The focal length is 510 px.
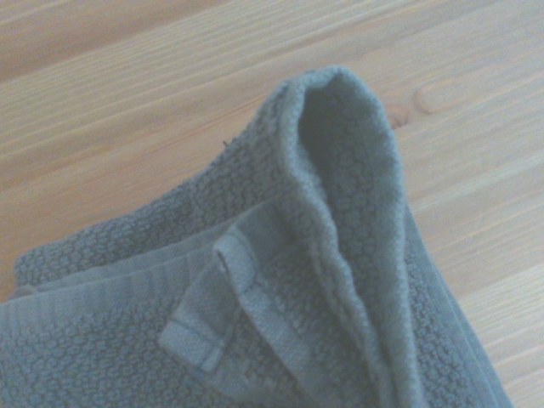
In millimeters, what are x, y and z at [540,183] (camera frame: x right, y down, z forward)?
(135, -13, 259)

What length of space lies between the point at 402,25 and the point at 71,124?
0.184 m

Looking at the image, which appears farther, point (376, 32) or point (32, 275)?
point (376, 32)

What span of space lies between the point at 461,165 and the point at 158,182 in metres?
0.153

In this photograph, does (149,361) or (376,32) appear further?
(376,32)

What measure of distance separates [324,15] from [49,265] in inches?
7.53

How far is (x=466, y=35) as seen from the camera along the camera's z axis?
0.280 meters

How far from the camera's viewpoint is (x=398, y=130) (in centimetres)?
26.6

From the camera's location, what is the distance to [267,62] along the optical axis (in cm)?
27.8

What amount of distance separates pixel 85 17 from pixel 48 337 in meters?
0.175

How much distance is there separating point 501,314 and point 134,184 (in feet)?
0.620

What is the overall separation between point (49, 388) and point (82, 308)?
33 millimetres

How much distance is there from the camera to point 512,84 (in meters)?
0.273

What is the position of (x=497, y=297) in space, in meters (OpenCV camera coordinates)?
(0.108, 0.041, 0.246)

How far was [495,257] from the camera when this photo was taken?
25.0 cm

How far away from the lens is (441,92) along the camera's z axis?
271 mm

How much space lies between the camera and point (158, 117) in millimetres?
271

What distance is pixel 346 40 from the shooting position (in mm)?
280

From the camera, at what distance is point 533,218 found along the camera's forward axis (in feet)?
0.836

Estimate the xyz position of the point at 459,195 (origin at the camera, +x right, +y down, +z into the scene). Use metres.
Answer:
(0.095, -0.007, 0.258)
